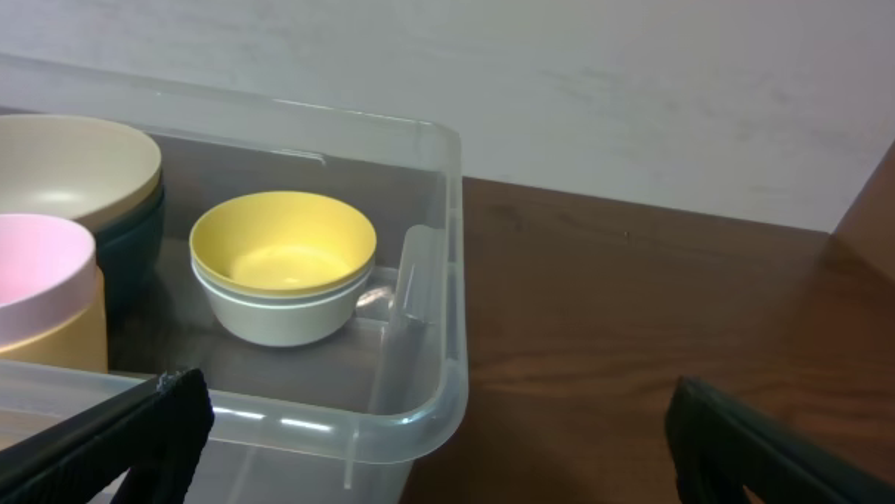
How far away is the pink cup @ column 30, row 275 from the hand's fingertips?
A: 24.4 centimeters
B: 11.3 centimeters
A
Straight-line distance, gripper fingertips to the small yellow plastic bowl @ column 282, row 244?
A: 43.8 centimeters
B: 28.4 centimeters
B
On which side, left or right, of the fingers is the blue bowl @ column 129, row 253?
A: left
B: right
A
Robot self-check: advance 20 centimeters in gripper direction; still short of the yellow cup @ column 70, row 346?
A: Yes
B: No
B
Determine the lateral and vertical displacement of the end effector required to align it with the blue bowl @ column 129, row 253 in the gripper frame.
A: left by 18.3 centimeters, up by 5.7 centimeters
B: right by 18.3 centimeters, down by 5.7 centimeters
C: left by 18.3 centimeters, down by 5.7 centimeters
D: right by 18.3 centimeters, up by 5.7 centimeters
C
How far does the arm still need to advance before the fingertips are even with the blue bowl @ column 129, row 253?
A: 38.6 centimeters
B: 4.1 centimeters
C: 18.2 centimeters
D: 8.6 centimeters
C
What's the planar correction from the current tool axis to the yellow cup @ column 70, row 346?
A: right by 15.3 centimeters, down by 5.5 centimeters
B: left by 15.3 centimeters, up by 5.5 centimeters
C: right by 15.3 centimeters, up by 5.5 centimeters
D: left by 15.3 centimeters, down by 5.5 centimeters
D
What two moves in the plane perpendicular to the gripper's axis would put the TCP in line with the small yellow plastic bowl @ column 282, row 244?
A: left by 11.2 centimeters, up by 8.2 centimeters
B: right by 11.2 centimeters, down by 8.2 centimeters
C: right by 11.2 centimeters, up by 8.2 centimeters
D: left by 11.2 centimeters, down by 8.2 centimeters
D
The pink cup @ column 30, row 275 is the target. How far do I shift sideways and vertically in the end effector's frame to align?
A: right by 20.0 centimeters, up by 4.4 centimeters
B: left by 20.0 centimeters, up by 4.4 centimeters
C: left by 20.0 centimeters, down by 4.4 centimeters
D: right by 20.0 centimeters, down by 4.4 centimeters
C
